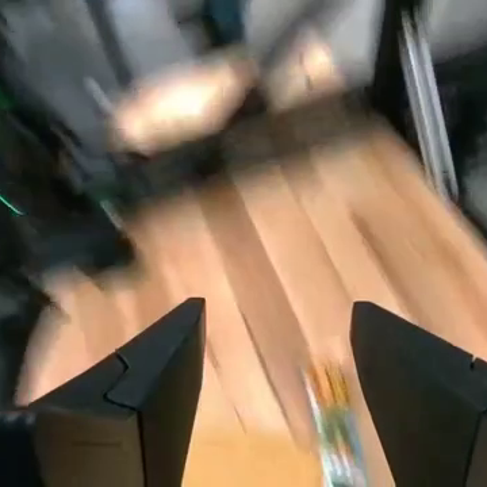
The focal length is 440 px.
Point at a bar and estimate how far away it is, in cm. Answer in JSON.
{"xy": [328, 405], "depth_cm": 34.6}
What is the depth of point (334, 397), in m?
0.345
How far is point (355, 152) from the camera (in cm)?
48.7
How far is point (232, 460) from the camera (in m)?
0.334
